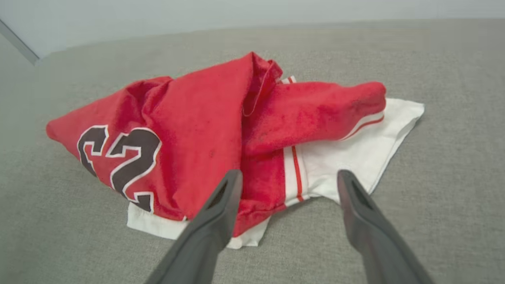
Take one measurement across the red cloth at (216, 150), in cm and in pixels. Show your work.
Physical span ≈ 23.7 cm
Edges: (100, 180), (382, 110)
Span in pixels = sqrt((382 - 100)^2 + (180 - 110)^2) = 291 px
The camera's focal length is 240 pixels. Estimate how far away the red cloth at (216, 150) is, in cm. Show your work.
Depth = focal length * physical span / span in pixels = 240 * 23.7 / 291 = 19.5 cm
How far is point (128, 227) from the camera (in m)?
0.22
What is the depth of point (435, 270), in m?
0.16
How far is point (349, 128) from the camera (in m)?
0.19
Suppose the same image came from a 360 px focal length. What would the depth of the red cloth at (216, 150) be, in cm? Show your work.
Depth = focal length * physical span / span in pixels = 360 * 23.7 / 291 = 29.3 cm
